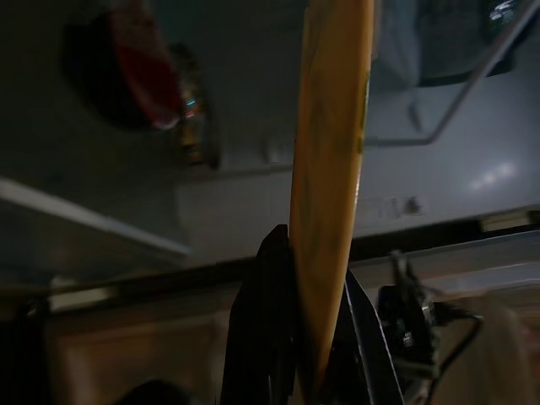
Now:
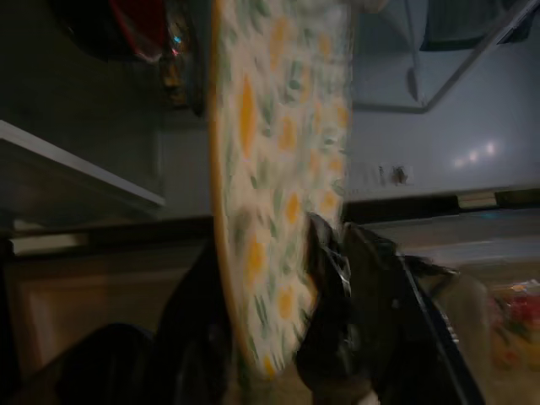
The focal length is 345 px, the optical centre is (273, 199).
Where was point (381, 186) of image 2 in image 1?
[396, 218]
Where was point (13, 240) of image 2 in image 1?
[49, 298]
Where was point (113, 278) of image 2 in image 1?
[144, 329]
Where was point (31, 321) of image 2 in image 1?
[69, 376]
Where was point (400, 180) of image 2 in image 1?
[414, 210]
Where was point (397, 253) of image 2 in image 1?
on the gripper
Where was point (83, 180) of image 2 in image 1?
[112, 237]
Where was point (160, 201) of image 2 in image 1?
[184, 250]
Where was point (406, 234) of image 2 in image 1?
[426, 265]
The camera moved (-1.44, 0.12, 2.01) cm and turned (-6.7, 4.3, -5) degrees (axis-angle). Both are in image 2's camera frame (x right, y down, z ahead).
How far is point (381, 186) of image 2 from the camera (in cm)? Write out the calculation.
Same point in image 1: (396, 218)
Lens distortion: small
Corrected for the turn = (396, 218) rotated by (6.7, -4.3, 5) degrees = (367, 187)
Shift in x = 367 - 381 = -14 px
Pixels from centre = 367 - 273 = 94 px
Depth = (focal length * move right - pixels from centre * move ahead) / shift = (345 * (-1.44) - 94 * 2.01) / (-14) = (-496.8 - 188.94) / (-14) = -685.74 / (-14) = 49.0 cm
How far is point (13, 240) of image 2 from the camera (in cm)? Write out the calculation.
Same point in image 1: (49, 298)
Lens distortion: small
Corrected for the turn = (49, 298) rotated by (6.7, -4.3, 5) degrees = (10, 238)
Shift in x = 10 - 13 = -3 px, too small to triangulate
Estimated depth ~ 47.3 cm
